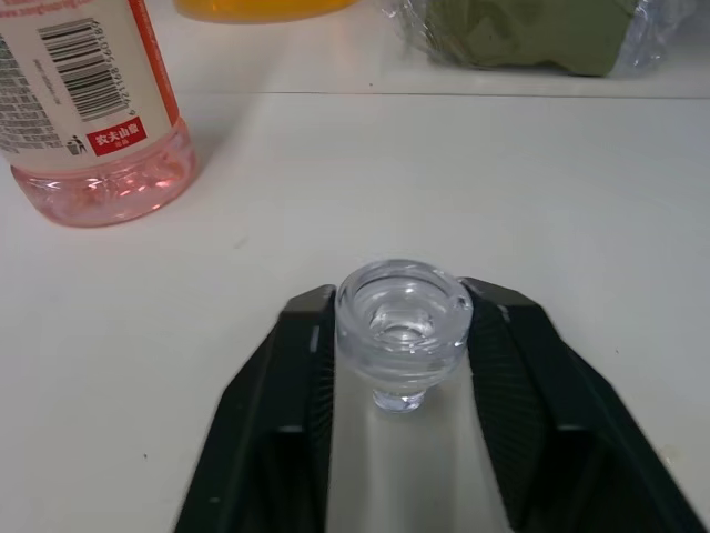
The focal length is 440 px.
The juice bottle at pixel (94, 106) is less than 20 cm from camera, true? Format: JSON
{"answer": true}
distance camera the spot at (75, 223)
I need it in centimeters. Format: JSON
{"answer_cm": 15.8}
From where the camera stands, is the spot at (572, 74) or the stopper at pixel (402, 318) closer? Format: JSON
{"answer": "stopper at pixel (402, 318)"}
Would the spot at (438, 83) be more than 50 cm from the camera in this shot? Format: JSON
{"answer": false}
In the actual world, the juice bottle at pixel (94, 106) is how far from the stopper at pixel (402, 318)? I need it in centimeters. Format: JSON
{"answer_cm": 11.7}
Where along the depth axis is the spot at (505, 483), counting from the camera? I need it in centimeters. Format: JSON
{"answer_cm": 7.3}
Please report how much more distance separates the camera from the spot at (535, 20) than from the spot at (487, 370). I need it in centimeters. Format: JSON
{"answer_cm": 14.0}
